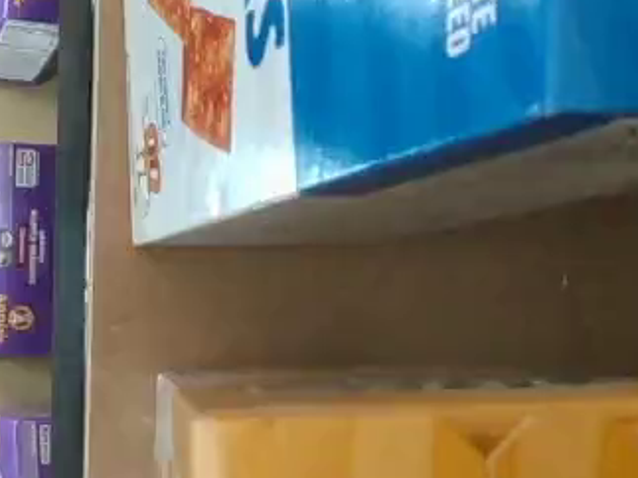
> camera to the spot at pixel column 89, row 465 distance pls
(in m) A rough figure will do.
I'd say 0.32 m.
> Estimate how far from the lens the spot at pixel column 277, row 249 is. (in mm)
Depth: 338 mm.
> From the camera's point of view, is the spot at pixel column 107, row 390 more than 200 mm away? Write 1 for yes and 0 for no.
1
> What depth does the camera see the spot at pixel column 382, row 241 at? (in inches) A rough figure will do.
14 in or so.
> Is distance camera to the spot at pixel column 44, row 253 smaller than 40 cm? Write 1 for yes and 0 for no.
0
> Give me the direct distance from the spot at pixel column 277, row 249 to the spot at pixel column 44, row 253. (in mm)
454 mm or so.
